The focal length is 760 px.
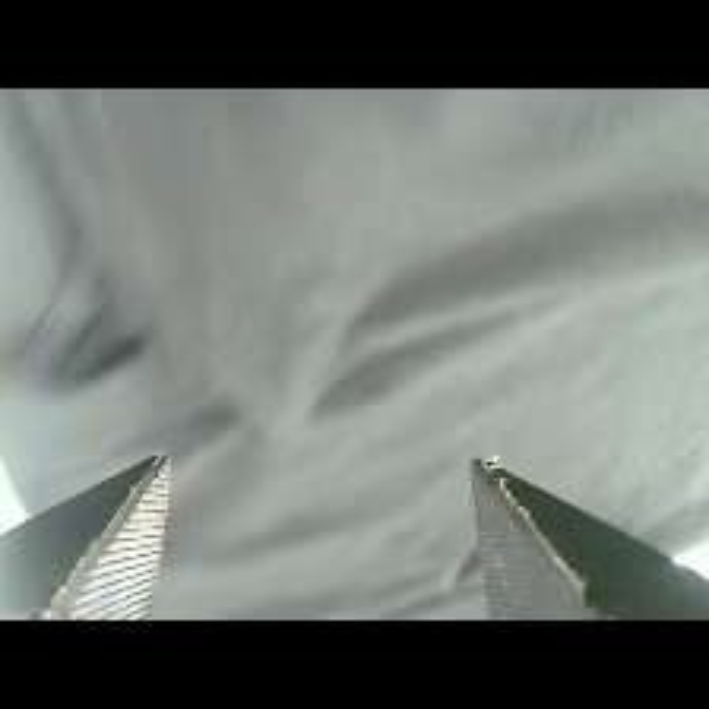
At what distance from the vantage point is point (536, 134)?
20.4 centimetres

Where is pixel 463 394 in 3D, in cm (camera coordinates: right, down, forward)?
(4.6, 1.0, 26.5)

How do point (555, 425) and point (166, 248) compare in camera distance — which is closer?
point (166, 248)

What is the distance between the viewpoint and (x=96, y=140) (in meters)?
0.158

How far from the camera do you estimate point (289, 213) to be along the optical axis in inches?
7.40

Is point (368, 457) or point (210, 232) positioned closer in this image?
point (210, 232)

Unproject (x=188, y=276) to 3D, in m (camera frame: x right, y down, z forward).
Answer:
(-0.035, -0.022, 0.188)

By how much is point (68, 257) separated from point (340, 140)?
0.069 m

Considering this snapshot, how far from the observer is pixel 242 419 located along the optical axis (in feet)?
0.747

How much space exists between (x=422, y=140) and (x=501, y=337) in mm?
86

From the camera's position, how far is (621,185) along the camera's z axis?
0.755ft

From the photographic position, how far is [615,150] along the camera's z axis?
0.219 meters

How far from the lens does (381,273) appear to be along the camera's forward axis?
21.3 cm

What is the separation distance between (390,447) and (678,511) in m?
0.225

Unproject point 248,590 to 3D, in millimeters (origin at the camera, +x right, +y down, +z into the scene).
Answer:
(-31, 84, 284)

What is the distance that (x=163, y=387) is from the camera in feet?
0.680

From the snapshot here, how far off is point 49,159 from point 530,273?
147 millimetres

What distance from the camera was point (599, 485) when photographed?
353mm

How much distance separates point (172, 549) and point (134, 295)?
102mm

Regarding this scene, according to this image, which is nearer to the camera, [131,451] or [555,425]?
[131,451]

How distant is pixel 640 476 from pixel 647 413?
50mm
